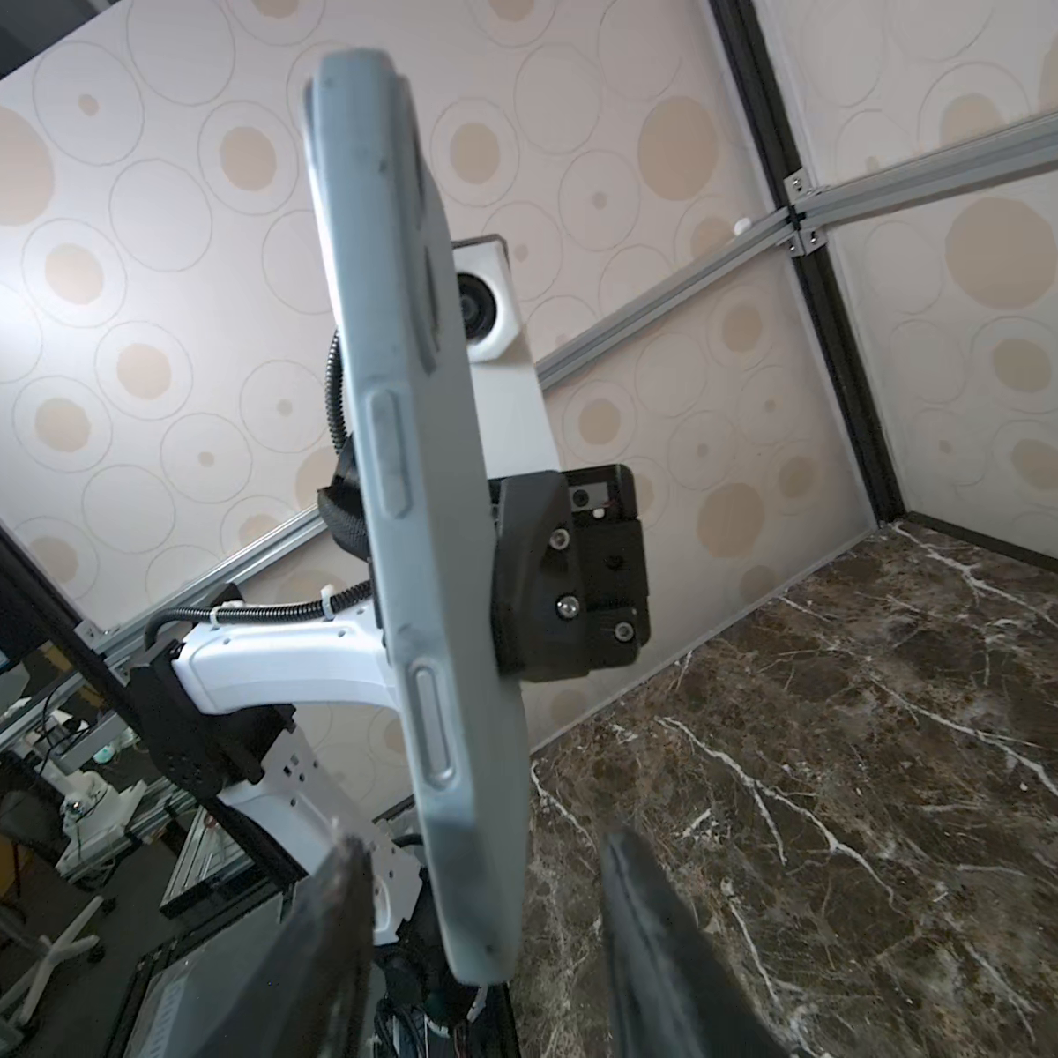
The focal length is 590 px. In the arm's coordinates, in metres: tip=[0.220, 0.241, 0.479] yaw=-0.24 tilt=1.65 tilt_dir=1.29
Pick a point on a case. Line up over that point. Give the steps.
Case: at (418, 548)
Spot straight below the gripper: (487, 863)
Offset right in the image ≈ 0.012 m, after correcting for the viewing angle (in raw pixels, the point is left of the landing spot)
Offset up in the image ≈ 0.013 m
Image right, in the arm's axes = (cos(yaw), sin(yaw)) = (cos(-0.24), sin(-0.24)) = (0.971, -0.238)
Image up, in the arm's axes = (-sin(yaw), cos(yaw)) = (0.238, 0.971)
Move = offset right × image right + offset up × image up = 0.012 × (0.971, -0.238) + 0.013 × (0.238, 0.971) = (0.015, 0.010) m
New position = tip + move = (0.220, 0.241) + (0.015, 0.010) = (0.235, 0.251) m
Distance to move = √(0.015² + 0.010²) = 0.018 m
Lined up before moving (within 0.02 m)? 0.018 < 0.02, so yes
